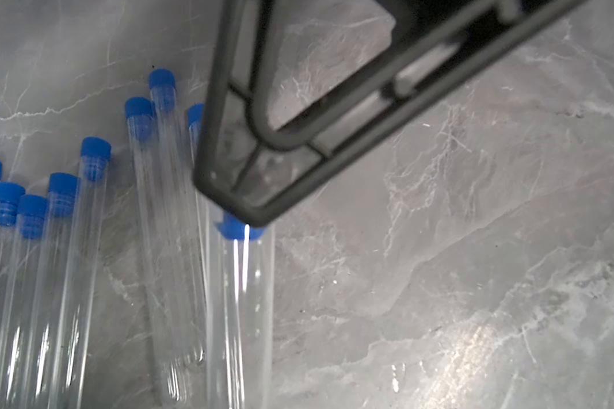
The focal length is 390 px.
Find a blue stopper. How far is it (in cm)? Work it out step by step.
Pixel: (31, 205)
Endpoints: (27, 238), (34, 195)
Size in the image = sqrt((34 - 27)^2 + (238 - 195)^2) = 44 px
Real size: about 2.3 cm
Distance = focal length * real size / size in the image = 390 * 2.3 / 44 = 20.4 cm
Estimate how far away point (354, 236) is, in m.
0.209
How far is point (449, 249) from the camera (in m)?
0.206
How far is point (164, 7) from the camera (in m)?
0.253
